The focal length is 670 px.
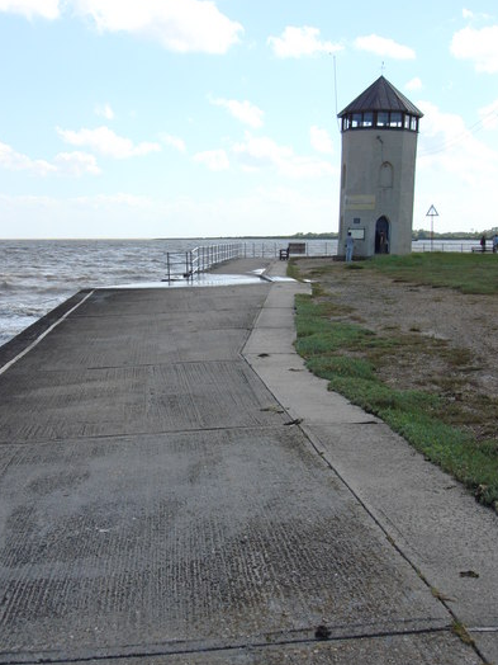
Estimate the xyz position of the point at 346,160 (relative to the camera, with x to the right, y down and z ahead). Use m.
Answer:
(5.54, -9.77, 38.60)

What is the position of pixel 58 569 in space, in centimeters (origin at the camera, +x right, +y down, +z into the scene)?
(-99, 123, 350)

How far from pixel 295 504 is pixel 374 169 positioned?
3586cm

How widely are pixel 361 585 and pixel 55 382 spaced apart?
5899mm

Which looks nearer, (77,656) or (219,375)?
(77,656)

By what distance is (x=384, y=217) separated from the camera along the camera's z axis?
3920cm

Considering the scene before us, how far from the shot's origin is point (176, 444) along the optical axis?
5.60 meters

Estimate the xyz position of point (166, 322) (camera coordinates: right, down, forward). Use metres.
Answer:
(-1.62, -0.19, 13.24)

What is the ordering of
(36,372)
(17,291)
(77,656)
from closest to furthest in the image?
1. (77,656)
2. (36,372)
3. (17,291)

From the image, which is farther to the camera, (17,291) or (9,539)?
(17,291)

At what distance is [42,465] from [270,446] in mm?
1799

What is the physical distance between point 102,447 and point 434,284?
18.2 m

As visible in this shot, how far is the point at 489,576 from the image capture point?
337 centimetres

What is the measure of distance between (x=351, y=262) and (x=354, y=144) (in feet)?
22.1

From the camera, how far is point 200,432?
233 inches

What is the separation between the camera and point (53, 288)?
33.4m

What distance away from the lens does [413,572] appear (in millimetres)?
3394

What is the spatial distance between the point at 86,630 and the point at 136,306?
44.6ft

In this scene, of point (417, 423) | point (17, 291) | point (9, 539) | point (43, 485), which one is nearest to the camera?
point (9, 539)

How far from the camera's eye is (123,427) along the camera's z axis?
6.19 m

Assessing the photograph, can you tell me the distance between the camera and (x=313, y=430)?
587cm

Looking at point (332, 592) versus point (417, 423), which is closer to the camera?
point (332, 592)

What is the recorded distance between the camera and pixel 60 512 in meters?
4.23
